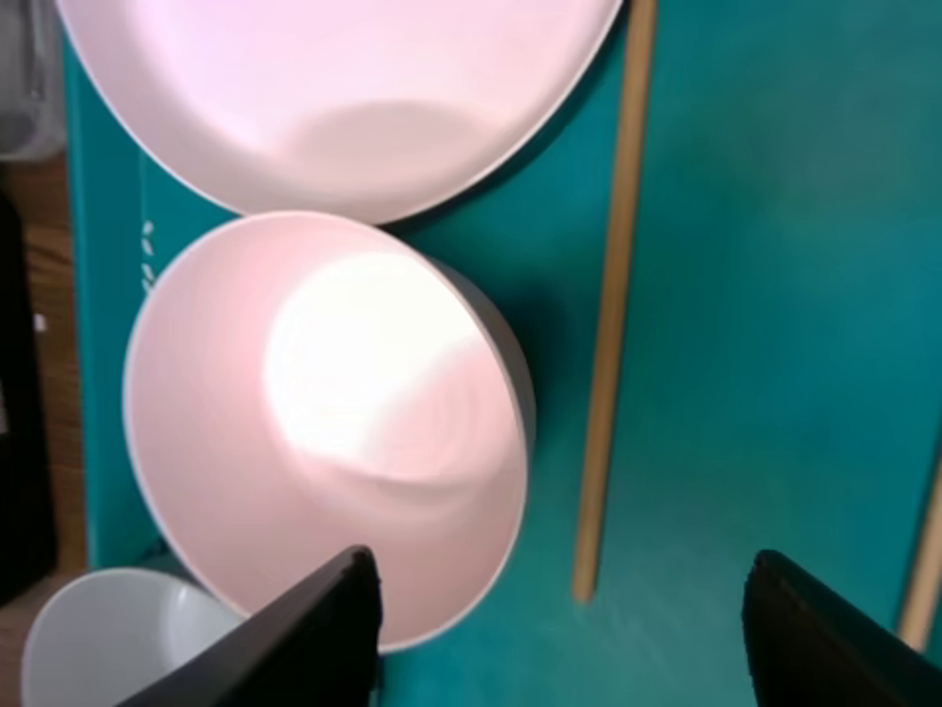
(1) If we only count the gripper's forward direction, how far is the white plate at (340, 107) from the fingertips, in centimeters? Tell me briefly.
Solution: Something like 14.0cm.
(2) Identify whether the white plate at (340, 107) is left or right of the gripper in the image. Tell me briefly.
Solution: Left!
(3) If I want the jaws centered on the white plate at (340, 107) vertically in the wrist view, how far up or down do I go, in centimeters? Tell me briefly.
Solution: Looks like 5.8cm up.
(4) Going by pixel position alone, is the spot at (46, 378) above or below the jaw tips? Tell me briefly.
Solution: The spot at (46, 378) appears above the jaw tips in the camera image.
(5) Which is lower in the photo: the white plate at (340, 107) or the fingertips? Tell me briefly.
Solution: In the photo, the fingertips appear lower than the white plate at (340, 107).
